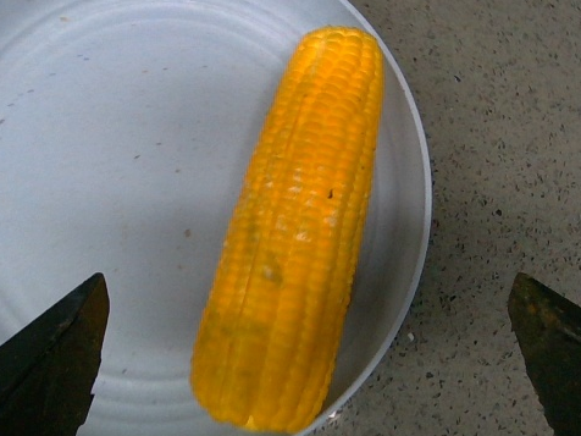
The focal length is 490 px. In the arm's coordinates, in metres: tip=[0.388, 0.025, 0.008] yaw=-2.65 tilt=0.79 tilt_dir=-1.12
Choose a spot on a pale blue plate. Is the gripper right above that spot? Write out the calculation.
Pale blue plate: pixel (53, 159)
Going straight down, the gripper lands at: (274, 293)
Offset right in the image ≈ -0.095 m
Offset up in the image ≈ 0.056 m
Image right, in the arm's axes = (cos(yaw), sin(yaw)) = (cos(-2.65), sin(-2.65)) = (-0.882, -0.472)
Image up, in the arm's axes = (-sin(yaw), cos(yaw)) = (0.472, -0.882)
Move = offset right × image right + offset up × image up = -0.095 × (-0.882, -0.472) + 0.056 × (0.472, -0.882) = (0.110, -0.005) m
Goal = tip + move = (0.388, 0.025) + (0.110, -0.005) = (0.498, 0.020) m
Length of the move = √(0.110² + (-0.005)²) = 0.110 m
Lined up (within 0.02 m)? 0.110 ≥ 0.02, so no
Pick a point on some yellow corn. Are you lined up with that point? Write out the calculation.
Yellow corn: pixel (295, 226)
Going straight down, the gripper lands at: (274, 293)
Offset right in the image ≈ 0.007 m
Offset up in the image ≈ 0.022 m
Image right, in the arm's axes = (cos(yaw), sin(yaw)) = (cos(-2.65), sin(-2.65)) = (-0.882, -0.472)
Image up, in the arm's axes = (-sin(yaw), cos(yaw)) = (0.472, -0.882)
Move = offset right × image right + offset up × image up = 0.007 × (-0.882, -0.472) + 0.022 × (0.472, -0.882) = (0.004, -0.023) m
Goal = tip + move = (0.388, 0.025) + (0.004, -0.023) = (0.392, 0.002) m
Length of the move = √(0.004² + (-0.023)²) = 0.023 m
Lined up (within 0.02 m)? 0.023 ≥ 0.02, so no
